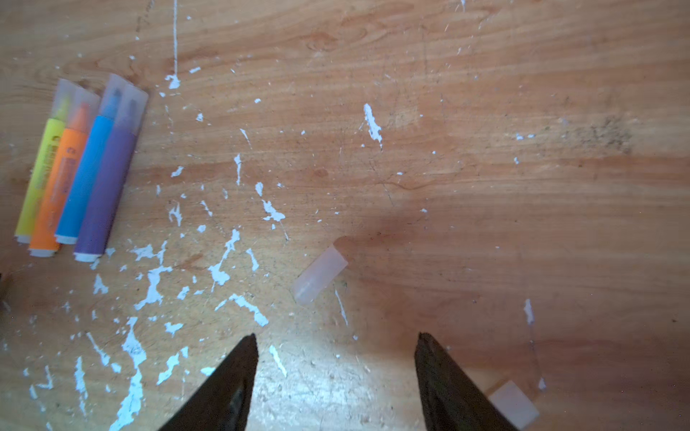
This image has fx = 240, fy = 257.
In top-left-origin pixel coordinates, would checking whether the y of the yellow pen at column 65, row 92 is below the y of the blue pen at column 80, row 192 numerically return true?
Yes
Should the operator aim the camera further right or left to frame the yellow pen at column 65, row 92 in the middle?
Left
